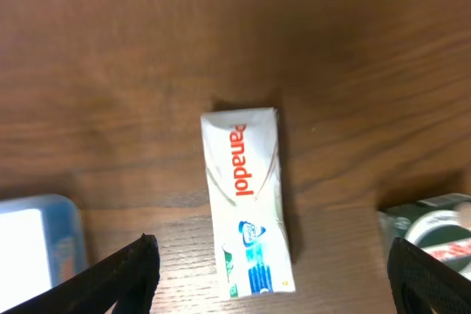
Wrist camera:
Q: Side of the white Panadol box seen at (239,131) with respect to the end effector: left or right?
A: left
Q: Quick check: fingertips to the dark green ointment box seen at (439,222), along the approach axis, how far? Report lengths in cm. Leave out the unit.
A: 8.0
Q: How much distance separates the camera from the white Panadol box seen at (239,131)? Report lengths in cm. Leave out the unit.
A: 18.1
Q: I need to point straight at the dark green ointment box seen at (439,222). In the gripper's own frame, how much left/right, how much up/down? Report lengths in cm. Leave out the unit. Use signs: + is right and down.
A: (10.9, 4.6)
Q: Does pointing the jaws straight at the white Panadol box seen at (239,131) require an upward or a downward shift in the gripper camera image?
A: up
